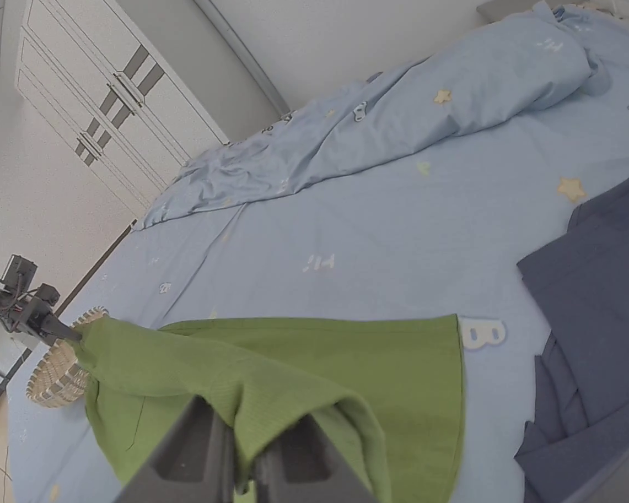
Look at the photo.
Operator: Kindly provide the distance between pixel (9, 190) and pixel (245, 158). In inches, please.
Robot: About 136.6 in.
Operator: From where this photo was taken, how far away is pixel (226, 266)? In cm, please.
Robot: About 55.0 cm.
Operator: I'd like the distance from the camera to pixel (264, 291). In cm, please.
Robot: About 44.4 cm.
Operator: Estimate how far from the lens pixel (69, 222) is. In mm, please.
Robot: About 2629 mm.
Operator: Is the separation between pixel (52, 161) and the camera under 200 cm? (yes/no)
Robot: No.
